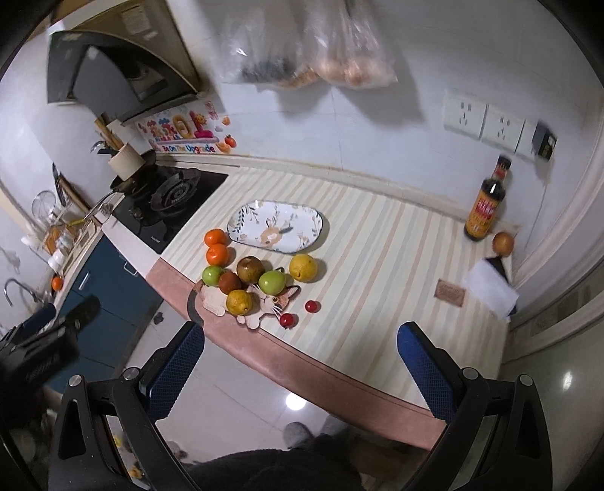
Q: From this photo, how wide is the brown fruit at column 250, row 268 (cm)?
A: Around 6.1 cm across.
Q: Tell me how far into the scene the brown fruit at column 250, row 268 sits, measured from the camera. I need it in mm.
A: Somewhere near 525 mm.
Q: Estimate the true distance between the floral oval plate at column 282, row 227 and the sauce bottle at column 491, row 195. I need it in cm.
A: That's roughly 53.9 cm.
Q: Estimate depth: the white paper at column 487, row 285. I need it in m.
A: It's 0.413 m away.
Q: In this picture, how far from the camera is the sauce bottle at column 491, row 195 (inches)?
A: It's roughly 14.5 in from the lens.
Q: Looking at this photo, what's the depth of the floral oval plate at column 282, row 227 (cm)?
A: The camera is 63.4 cm from the floral oval plate at column 282, row 227.
